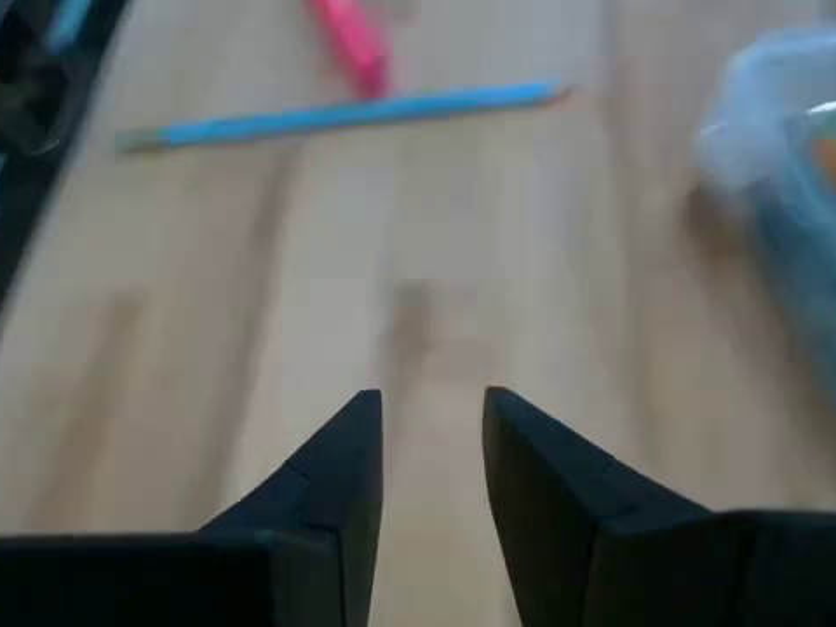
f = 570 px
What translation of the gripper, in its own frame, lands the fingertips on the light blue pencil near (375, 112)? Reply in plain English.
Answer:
1.1 cm to the left, 5.4 cm up and 14.9 cm forward from the fingertips.
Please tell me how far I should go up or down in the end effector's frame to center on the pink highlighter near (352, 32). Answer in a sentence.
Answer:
In the gripper's frame, the vertical correction needed to align with the pink highlighter near (352, 32) is 8.5 cm up.
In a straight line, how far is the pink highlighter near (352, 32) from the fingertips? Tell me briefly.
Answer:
Something like 18.9 cm.
